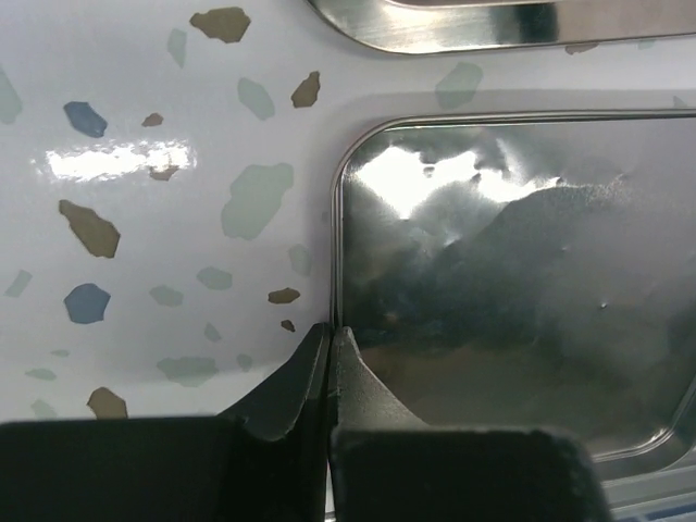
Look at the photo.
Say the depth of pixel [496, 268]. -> about 150 mm
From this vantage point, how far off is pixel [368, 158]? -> about 124 mm
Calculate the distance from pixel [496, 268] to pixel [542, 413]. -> about 88 mm
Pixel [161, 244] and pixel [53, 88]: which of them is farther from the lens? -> pixel [161, 244]
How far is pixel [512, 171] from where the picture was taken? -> about 133 mm
